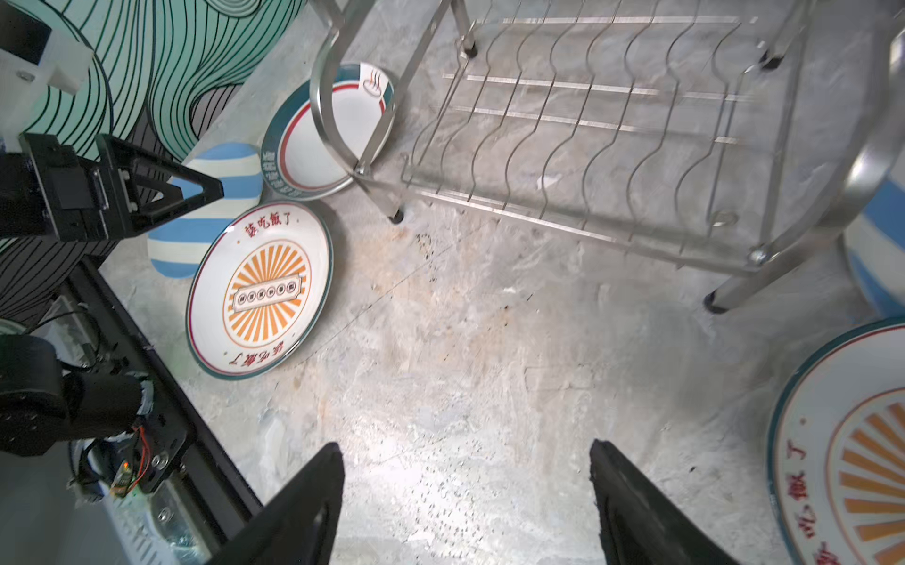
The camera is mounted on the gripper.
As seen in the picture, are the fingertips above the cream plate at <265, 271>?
no

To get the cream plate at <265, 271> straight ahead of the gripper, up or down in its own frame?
down

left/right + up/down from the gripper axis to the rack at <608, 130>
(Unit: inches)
5.8 in right, then 2.7 in up

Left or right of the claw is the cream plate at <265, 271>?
left

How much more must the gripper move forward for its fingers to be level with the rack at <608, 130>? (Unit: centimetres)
about 28.4 cm

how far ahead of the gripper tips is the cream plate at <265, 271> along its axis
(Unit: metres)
about 0.296 m

